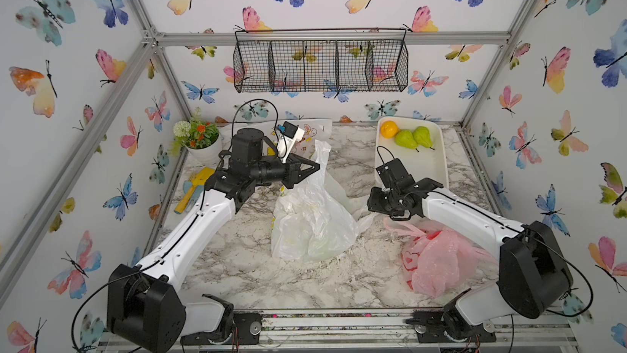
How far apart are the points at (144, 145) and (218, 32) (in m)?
0.445
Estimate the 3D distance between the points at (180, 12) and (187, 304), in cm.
83.9
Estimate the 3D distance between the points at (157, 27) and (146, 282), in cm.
83.2
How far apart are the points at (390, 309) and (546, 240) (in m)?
0.479
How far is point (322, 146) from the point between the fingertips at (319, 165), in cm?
6.4
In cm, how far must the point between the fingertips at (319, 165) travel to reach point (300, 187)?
8.2
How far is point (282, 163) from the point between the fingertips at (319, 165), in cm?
10.8
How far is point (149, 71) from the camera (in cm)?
97.8
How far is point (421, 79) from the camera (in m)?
1.108
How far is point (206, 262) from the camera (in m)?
0.870
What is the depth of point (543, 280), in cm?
45.2
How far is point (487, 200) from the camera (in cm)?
101.9
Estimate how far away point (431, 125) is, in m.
1.145
